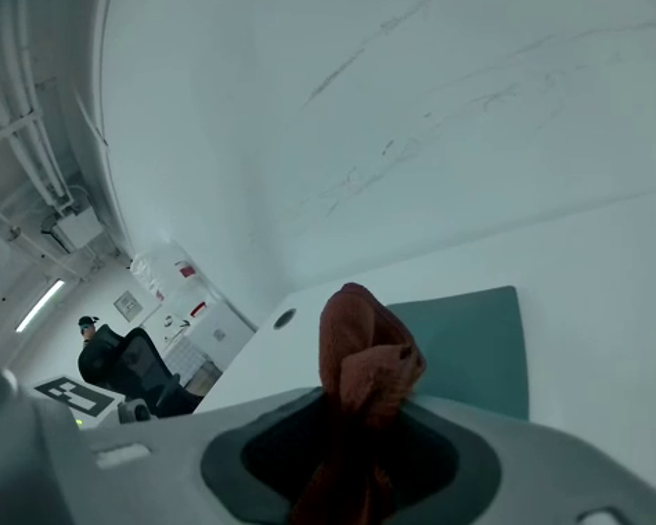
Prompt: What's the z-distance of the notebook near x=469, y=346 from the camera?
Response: 146 millimeters, roughly.

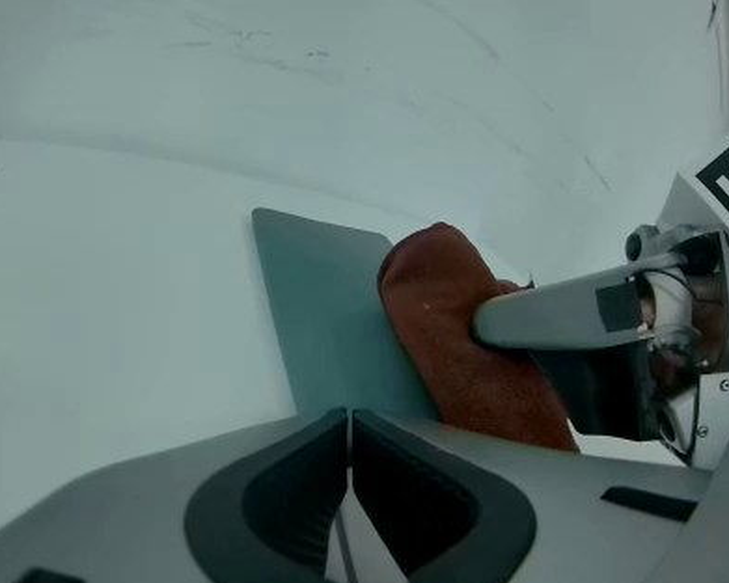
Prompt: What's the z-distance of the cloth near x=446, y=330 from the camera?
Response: 145 millimeters, roughly.

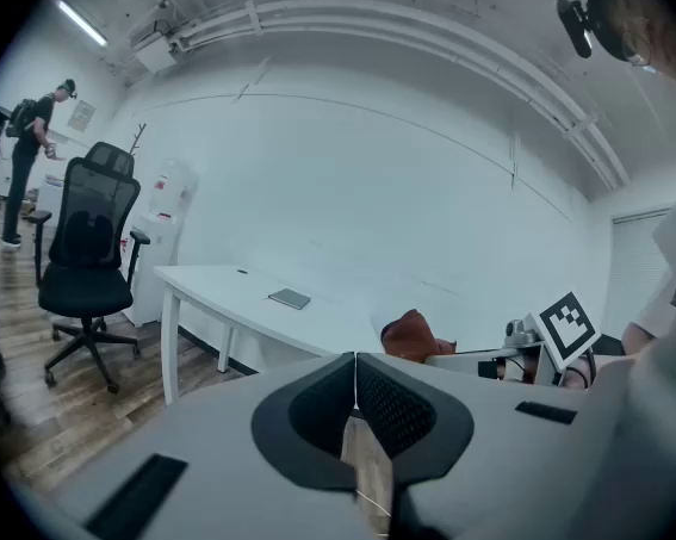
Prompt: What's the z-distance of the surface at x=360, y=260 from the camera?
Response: 1142 millimeters, roughly.

